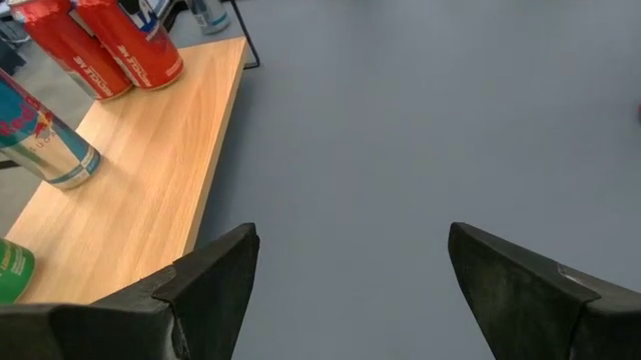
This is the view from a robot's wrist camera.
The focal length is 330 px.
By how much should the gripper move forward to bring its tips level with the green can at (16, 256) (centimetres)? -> 12.1
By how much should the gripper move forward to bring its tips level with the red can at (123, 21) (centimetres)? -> 27.7
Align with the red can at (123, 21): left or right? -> left
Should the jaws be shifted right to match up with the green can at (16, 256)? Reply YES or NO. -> NO
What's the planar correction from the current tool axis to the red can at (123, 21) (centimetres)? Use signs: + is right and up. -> -22.1, 10.0
